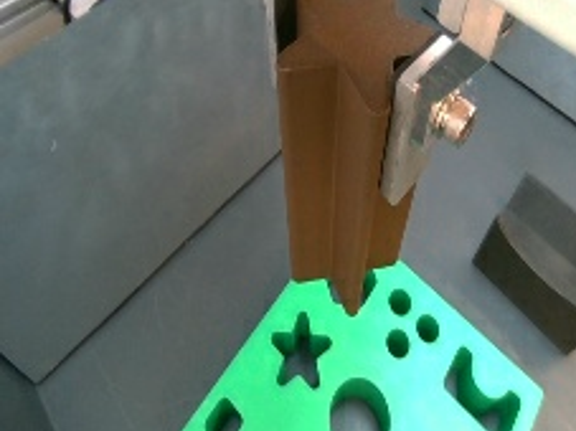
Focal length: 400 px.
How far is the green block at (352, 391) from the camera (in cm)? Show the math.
True span ~ 29.6 cm
Edges: (211, 391), (541, 391)
Span in the image = 541 - 211 = 330 px
Depth = focal length * true span / span in the image = 400 * 29.6 / 330 = 35.9 cm
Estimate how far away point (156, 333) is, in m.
0.425
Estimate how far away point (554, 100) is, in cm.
56.8
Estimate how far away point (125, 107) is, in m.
0.419
